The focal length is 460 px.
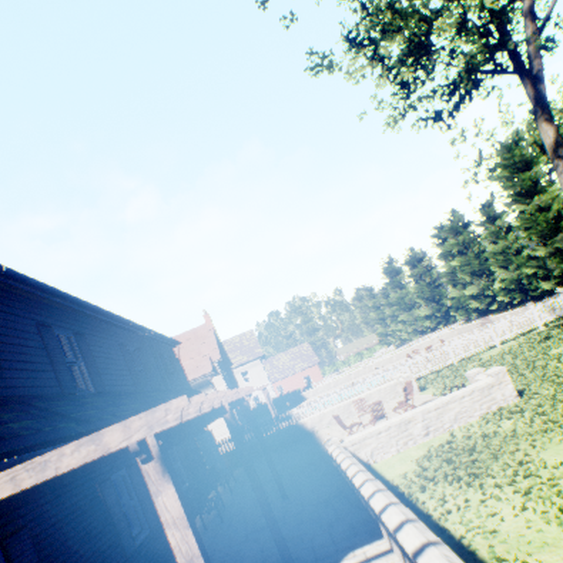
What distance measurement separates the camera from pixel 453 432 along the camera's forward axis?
1193 centimetres

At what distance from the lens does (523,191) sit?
37767 millimetres

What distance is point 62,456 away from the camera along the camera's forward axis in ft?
9.70

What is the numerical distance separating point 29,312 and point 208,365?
23.3 meters

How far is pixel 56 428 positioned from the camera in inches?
236

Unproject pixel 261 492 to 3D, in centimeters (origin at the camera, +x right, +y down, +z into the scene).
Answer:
(-34, 359, 729)

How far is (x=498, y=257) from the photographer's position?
4199cm

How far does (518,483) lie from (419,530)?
3716mm

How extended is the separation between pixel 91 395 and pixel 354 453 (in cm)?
702

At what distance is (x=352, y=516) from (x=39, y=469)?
23.6 ft

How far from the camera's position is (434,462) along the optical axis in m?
9.98

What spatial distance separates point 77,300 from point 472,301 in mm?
43010

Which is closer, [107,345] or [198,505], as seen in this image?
[198,505]

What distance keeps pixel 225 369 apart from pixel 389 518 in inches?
1571

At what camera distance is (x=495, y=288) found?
43.8 meters

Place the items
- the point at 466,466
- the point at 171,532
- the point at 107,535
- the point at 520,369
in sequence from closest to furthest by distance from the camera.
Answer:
the point at 171,532 → the point at 107,535 → the point at 466,466 → the point at 520,369

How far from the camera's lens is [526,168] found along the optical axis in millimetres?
37904

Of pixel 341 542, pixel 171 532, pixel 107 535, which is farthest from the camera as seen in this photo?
pixel 107 535

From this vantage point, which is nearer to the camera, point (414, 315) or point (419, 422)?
point (419, 422)

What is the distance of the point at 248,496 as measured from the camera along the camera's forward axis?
13822mm

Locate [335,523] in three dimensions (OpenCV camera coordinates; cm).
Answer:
(108, 482, 848)

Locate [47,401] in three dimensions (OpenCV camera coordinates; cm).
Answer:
(-420, 217, 781)
